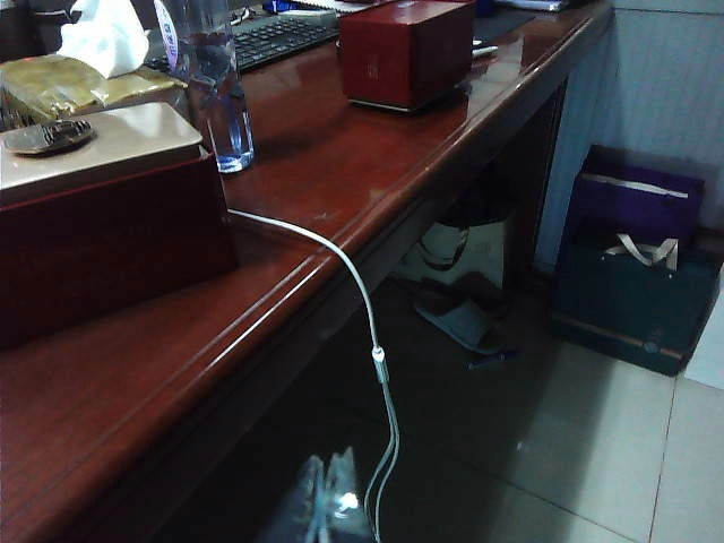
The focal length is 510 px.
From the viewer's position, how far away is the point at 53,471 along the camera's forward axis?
230 mm

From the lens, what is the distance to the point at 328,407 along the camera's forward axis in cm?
119.8

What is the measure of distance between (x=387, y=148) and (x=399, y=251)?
124 mm

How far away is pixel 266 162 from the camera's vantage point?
49.9 centimetres

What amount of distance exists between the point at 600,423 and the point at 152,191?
1.138 meters

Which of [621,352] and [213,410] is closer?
[213,410]

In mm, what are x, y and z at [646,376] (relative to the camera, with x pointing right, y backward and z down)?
(677, -1259, 259)

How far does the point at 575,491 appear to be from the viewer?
1023mm

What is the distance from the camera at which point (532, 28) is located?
0.910 metres

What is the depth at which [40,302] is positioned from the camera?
292mm

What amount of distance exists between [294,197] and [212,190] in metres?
0.127

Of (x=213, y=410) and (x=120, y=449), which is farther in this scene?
(x=213, y=410)

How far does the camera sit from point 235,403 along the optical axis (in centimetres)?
29.3

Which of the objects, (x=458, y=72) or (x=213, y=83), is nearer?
(x=213, y=83)

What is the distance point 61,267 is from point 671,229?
4.089 feet

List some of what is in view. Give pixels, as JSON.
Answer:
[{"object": "white cable", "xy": [368, 307]}, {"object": "water bottle", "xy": [216, 85]}]

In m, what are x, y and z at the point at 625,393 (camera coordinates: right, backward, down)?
(0.605, -1.219, 0.291)

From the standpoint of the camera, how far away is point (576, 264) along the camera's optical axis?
1.245m
